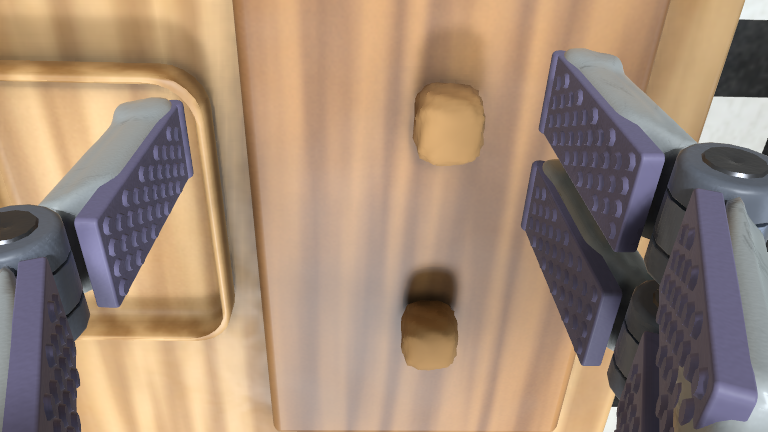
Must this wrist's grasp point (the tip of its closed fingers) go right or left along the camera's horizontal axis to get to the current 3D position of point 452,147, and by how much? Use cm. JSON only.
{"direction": "right", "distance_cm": 3.2}

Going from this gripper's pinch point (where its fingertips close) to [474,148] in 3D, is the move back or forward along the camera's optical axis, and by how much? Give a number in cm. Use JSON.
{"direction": "forward", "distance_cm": 12.5}

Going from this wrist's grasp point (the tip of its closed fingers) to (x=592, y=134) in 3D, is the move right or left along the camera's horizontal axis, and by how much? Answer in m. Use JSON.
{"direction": "right", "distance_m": 0.041}

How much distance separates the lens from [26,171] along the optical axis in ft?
0.991

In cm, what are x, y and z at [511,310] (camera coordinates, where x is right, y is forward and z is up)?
(6.9, 34.0, -5.1)

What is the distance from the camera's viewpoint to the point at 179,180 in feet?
0.442

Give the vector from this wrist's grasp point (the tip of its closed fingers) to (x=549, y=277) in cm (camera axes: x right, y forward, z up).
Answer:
(4.0, 0.3, -2.3)

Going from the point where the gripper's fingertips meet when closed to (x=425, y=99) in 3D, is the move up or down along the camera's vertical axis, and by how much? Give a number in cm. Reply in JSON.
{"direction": "up", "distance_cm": 3.7}

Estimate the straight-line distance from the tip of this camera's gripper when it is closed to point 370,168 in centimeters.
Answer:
16.2

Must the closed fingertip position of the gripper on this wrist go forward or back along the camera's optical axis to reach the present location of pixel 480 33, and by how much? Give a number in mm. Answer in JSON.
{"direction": "forward", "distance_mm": 129}

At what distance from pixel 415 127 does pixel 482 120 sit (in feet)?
0.091

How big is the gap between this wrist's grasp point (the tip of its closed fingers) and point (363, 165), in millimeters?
161

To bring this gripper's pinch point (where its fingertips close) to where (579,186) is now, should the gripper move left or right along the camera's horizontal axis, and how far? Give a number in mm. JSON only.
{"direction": "right", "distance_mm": 40}

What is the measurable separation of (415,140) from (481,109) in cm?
3.0

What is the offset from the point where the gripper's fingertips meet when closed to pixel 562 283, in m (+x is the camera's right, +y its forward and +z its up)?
(0.040, -0.005, -0.023)

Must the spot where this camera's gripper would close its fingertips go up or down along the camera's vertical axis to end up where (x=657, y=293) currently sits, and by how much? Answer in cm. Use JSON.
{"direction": "down", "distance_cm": 2.2}

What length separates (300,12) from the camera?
25.3 cm

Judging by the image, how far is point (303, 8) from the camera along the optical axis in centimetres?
25.2

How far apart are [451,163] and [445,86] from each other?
3.2 cm

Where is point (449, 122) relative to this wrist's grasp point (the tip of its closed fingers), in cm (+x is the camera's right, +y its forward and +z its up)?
(3.0, 11.8, 2.8)
